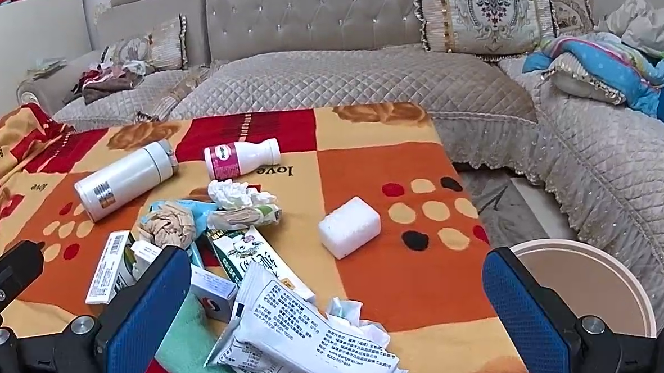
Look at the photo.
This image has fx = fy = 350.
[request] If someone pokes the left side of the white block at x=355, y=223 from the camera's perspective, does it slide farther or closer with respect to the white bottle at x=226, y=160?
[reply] Farther
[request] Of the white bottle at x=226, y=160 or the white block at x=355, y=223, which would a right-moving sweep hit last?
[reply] The white block
